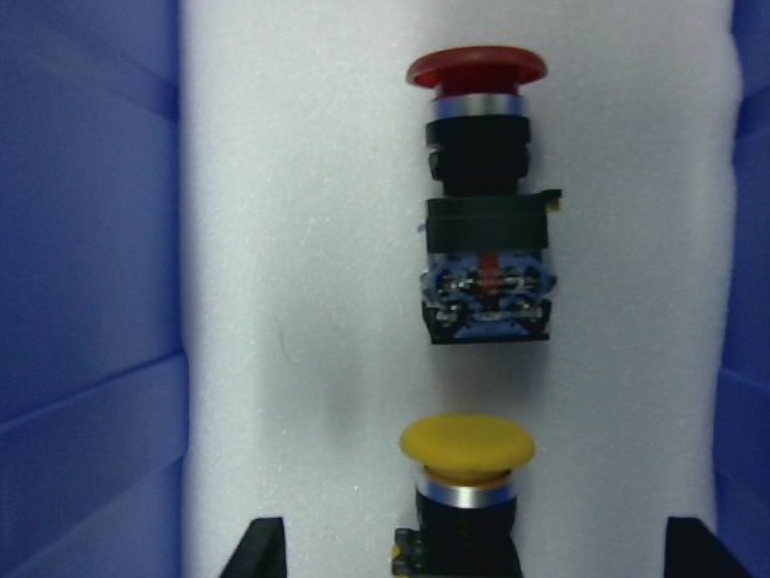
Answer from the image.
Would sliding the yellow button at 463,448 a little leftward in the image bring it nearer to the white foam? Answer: Yes
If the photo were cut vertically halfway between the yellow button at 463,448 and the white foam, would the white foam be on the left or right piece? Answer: Left
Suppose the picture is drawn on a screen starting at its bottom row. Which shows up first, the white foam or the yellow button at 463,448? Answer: The yellow button
